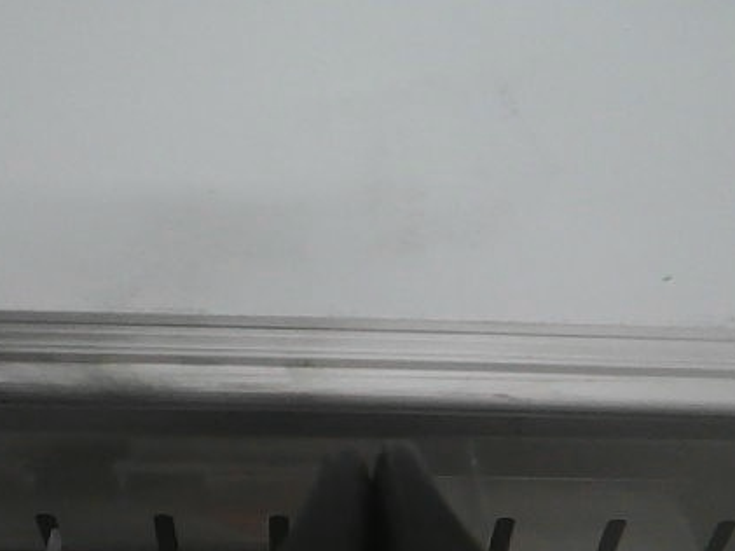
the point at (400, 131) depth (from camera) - 19.7 centimeters
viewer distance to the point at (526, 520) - 29.3 centimeters
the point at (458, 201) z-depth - 19.6 centimeters
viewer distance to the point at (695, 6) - 19.7 centimeters
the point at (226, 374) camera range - 18.6 centimeters
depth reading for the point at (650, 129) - 19.6 centimeters
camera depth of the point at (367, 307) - 19.3 centimeters
